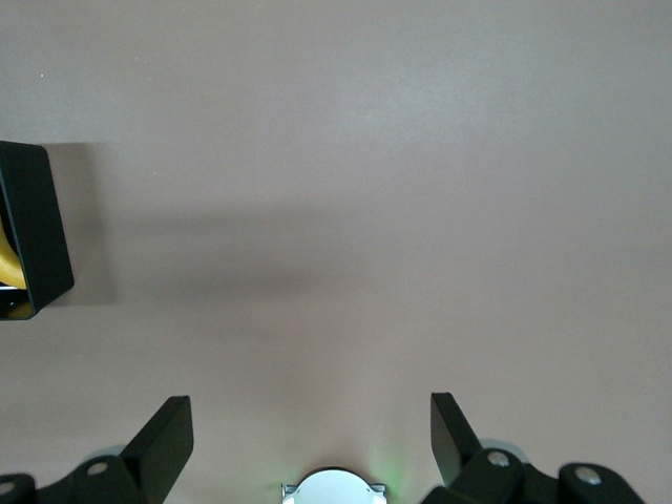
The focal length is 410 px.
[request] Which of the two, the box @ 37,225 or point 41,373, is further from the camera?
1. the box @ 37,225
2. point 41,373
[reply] 2. point 41,373
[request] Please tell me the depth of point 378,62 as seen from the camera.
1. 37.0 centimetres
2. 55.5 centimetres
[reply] 2. 55.5 centimetres
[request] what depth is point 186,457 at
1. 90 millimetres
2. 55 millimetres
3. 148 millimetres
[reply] 3. 148 millimetres
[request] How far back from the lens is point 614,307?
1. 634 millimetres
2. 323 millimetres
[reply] 1. 634 millimetres
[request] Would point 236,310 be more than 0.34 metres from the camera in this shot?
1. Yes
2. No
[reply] 1. Yes
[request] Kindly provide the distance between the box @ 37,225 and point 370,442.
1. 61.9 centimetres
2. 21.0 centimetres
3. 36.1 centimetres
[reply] 1. 61.9 centimetres
